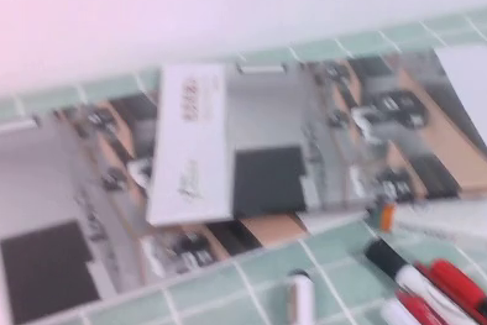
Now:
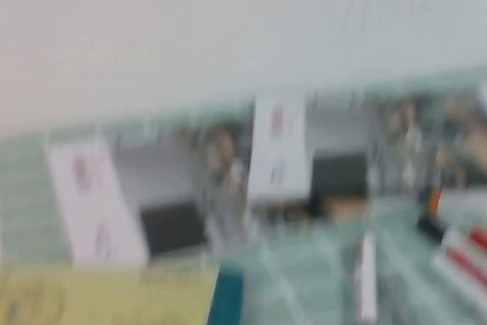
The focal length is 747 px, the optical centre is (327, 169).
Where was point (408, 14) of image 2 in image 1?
out of view
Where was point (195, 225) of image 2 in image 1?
[78, 258]
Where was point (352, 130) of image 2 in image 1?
[284, 114]
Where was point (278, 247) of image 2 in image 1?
[189, 289]
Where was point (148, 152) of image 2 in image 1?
[20, 144]
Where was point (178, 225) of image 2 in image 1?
[55, 260]
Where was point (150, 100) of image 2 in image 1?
[24, 66]
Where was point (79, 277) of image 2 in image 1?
out of view
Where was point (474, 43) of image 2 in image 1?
out of view
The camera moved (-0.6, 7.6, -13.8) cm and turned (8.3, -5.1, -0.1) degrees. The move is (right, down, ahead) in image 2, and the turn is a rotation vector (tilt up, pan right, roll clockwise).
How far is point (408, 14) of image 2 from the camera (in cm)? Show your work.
In image 1: out of view, so can't triangulate
Depth ~ 80.7 cm
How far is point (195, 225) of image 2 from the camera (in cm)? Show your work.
In image 1: (78, 258)
Lens distortion: small
Without the rotation = (78, 258) rotated by (-8.3, 5.1, 0.1) degrees = (144, 366)
Shift in y = 366 - 225 = 141 px
Pixels from centre = 366 - 169 = 197 px
Depth = (focal length * move down - pixels from centre * move ahead) / shift = (747 * 7.6 - 197 * (-13.8)) / 141 = (5677.2 - (-2718.6)) / 141 = 8395.8 / 141 = 59.5 cm
